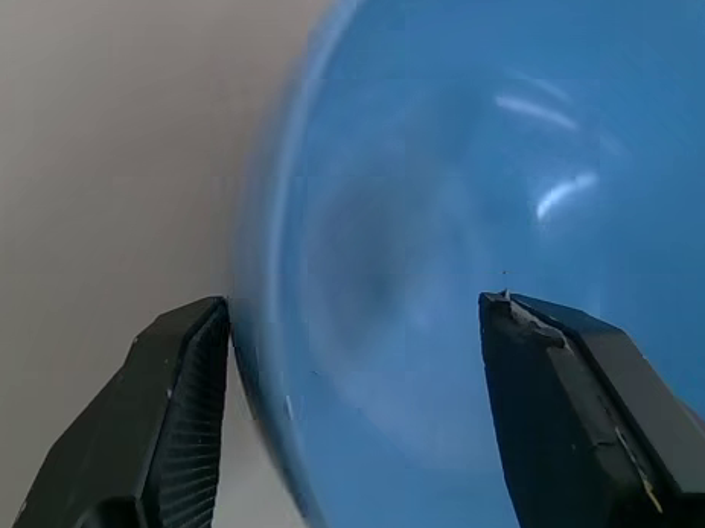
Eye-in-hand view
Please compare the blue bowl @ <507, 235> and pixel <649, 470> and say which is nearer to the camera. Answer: Pretty sure it's pixel <649, 470>.
